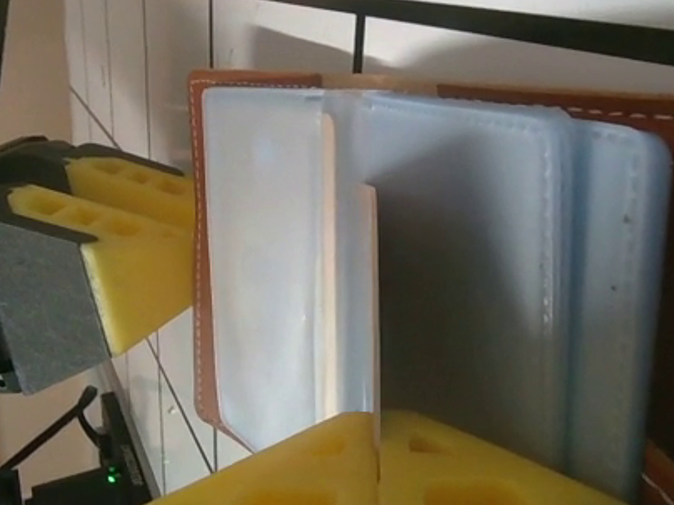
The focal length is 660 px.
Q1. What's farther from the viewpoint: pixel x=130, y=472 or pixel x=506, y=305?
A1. Pixel x=130, y=472.

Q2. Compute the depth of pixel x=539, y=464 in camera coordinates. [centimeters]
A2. 8.2cm.

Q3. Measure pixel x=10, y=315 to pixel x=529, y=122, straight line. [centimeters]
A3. 17.2cm.

